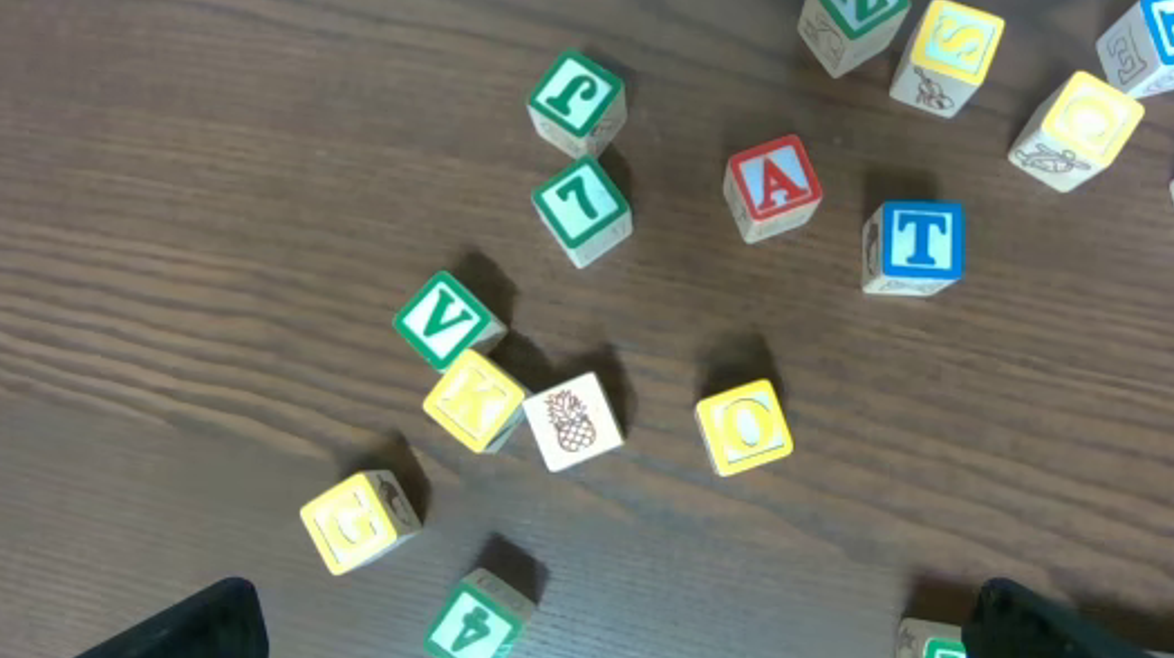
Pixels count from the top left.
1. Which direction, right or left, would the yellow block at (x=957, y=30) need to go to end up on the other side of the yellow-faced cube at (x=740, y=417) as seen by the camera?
left
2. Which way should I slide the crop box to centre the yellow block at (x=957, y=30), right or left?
right
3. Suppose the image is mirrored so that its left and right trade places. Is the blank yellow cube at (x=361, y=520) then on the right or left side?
right
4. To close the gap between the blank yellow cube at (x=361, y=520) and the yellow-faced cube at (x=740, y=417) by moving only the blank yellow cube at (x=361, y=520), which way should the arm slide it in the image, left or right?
right
